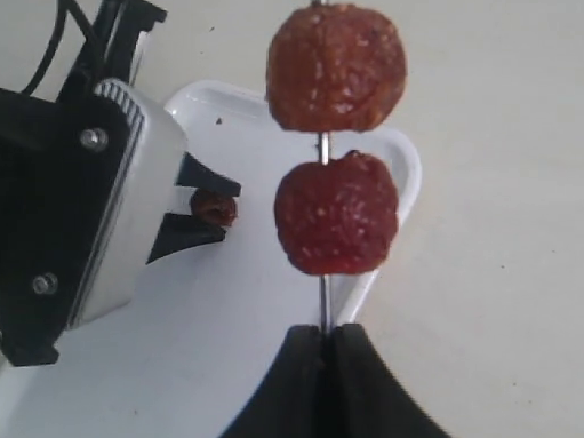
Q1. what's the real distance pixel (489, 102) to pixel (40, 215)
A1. 19.8 cm

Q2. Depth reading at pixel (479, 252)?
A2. 23.8 cm

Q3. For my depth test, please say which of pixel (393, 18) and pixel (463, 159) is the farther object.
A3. pixel (393, 18)

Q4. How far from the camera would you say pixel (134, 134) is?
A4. 16.4 cm

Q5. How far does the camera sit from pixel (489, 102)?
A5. 26.3 cm

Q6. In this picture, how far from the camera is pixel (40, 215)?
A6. 17.5 cm

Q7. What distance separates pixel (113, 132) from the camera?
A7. 16.5 cm

